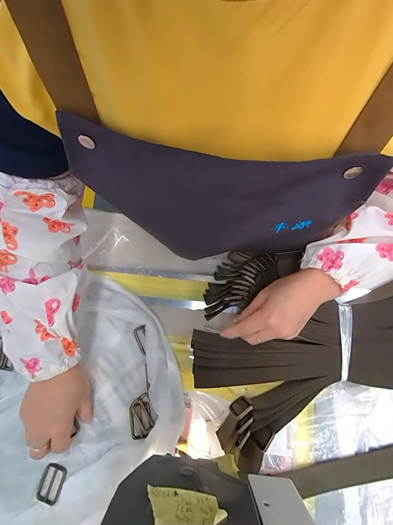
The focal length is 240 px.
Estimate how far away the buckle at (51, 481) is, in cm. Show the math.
Opposite edges: (58, 464), (43, 503)
True size ≈ 5.7 cm
Apparent size = √((58 − 43)² + (503 − 464)²) = 42 px
Depth = focal length × true size / apparent size = 240 × 5.7 / 42 = 32.6 cm
